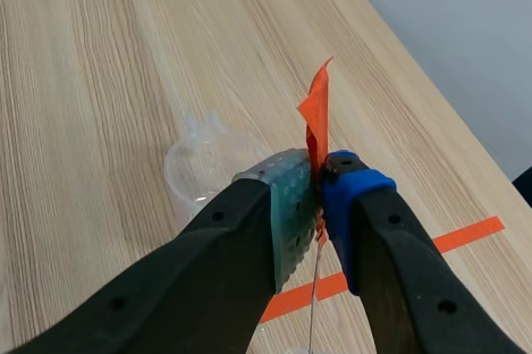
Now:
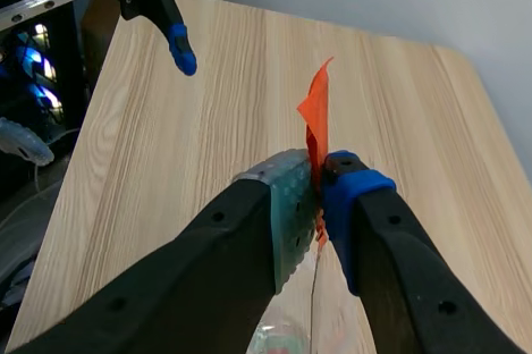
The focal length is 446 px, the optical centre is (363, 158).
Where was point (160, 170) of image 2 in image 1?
[50, 98]
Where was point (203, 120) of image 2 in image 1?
[79, 47]
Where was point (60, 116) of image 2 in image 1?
out of view
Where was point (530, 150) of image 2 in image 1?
[404, 29]
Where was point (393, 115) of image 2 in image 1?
[267, 12]
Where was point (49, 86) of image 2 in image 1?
out of view
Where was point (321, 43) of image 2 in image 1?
out of view
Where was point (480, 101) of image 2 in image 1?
out of view
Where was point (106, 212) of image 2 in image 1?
[6, 144]
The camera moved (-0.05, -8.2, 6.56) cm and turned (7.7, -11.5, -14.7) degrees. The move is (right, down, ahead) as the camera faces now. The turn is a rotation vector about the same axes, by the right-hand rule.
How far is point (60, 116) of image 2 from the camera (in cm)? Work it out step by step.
Match in image 1: out of view, so can't triangulate
Estimated depth ≈ 119.7 cm
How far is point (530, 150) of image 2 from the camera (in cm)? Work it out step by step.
Match in image 1: (404, 29)
Lens distortion: small
Corrected for the turn = (404, 29) rotated by (-7.7, 11.5, 14.7) degrees = (519, 113)
Disparity in y = 113 − 150 = -37 px
Pixels from centre = 113 − 158 = -45 px
Depth = (focal length × move down − pixels from centre × move ahead) ÷ disparity = (446 × (-8.2) − (-45) × 6.56) ÷ (-37) = (-3657.2 − (-295.2)) ÷ (-37) = -3362 ÷ (-37) = 90.9 cm
